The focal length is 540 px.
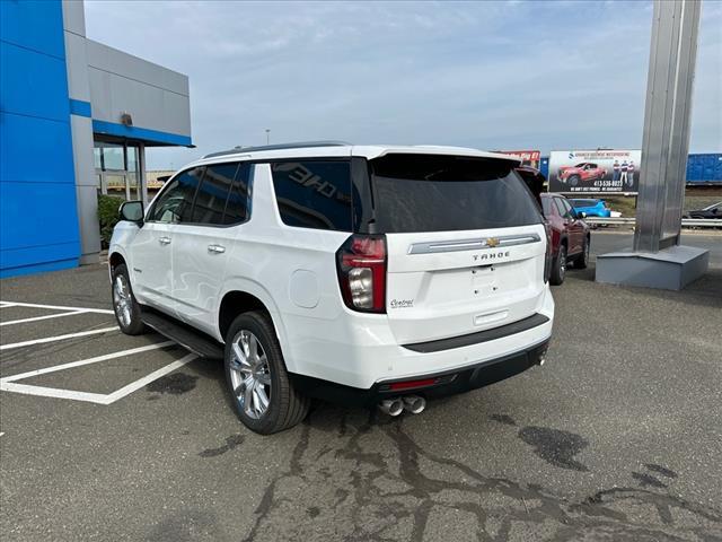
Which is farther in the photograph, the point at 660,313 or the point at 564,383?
the point at 660,313

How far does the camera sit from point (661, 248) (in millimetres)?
9984

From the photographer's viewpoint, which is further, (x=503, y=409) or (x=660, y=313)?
(x=660, y=313)

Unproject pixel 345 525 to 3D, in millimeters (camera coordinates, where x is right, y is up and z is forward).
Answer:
(-76, -1272, 2723)

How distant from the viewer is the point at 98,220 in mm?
13570

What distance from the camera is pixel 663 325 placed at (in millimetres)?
6742

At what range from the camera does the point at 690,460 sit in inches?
132

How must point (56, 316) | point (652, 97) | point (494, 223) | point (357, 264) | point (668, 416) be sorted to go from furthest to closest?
1. point (652, 97)
2. point (56, 316)
3. point (668, 416)
4. point (494, 223)
5. point (357, 264)

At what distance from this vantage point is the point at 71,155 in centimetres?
1233

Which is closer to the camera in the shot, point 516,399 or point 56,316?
point 516,399

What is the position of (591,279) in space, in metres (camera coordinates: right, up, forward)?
(4.42, -0.16, 10.42)

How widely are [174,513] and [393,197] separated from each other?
80.4 inches

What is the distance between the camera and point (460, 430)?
376 centimetres

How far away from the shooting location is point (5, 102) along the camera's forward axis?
419 inches

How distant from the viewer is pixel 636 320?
7047mm

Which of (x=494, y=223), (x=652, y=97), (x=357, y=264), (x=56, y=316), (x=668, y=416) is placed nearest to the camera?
(x=357, y=264)

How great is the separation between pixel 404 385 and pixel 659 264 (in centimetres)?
800

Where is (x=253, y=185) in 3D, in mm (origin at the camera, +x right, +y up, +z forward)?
(-735, 581, 3713)

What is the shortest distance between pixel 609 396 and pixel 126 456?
11.8 ft

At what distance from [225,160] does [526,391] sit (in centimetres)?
302

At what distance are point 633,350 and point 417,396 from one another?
3671mm

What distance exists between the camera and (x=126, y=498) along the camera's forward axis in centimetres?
298

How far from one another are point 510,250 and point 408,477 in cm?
150
